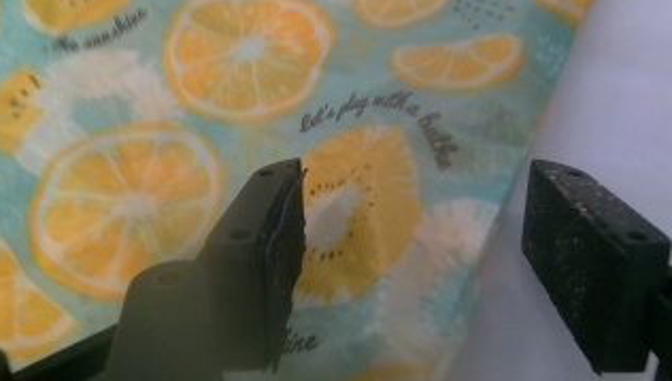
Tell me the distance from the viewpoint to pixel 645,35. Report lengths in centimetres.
12.6 cm, roughly.
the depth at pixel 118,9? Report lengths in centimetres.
Looks like 15.0 cm.
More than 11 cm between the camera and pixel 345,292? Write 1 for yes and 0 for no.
0
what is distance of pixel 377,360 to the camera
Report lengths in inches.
3.2 in from the camera.
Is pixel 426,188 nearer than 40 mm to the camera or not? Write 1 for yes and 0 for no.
0
